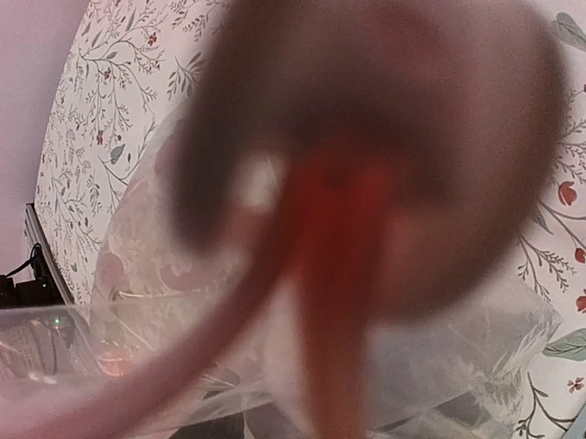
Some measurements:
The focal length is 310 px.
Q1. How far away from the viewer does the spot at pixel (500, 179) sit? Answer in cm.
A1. Approx. 12.5 centimetres.

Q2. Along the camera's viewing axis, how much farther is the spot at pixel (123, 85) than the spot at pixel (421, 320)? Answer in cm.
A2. Approx. 12.8 centimetres.

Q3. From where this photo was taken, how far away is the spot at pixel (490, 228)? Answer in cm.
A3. Approx. 12.9 centimetres.

